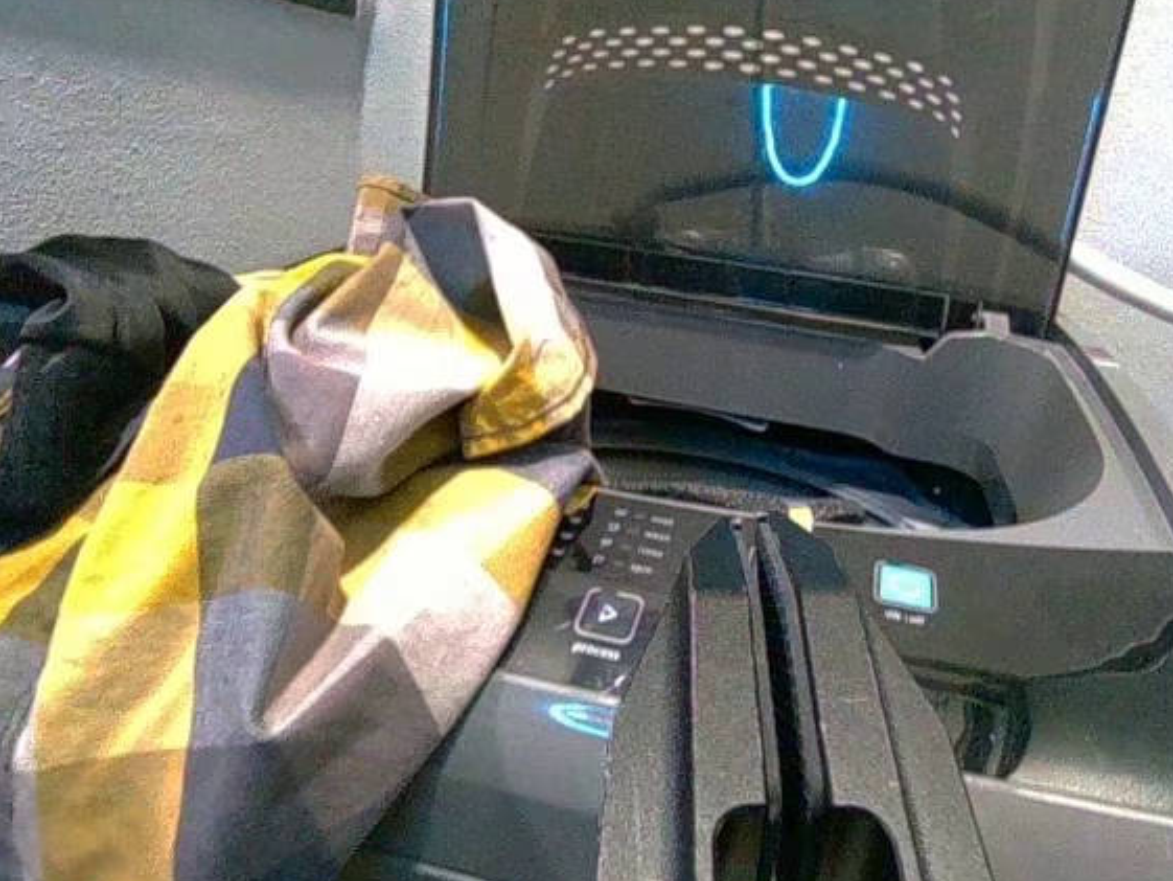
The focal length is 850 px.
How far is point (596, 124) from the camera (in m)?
0.566
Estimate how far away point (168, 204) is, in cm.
60.5
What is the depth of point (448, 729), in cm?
18.0
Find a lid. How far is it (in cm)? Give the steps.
Position in the image: (820, 61)
Opposite edges: (433, 133), (1096, 133)
Span in the image = 1096 - 433 = 663 px
Physical span ≈ 42.5 cm
Depth = focal length · physical span / span in the image = 850 · 42.5 / 663 = 54.5 cm
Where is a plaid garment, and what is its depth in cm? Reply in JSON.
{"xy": [243, 643], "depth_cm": 15.6}
